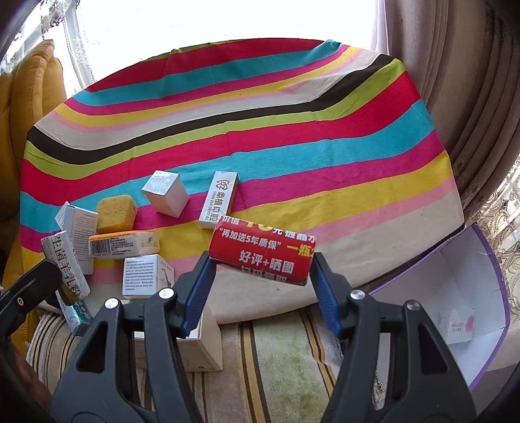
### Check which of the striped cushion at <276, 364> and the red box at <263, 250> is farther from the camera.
The striped cushion

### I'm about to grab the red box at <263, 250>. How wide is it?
24 mm

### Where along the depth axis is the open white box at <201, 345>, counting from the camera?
105 mm

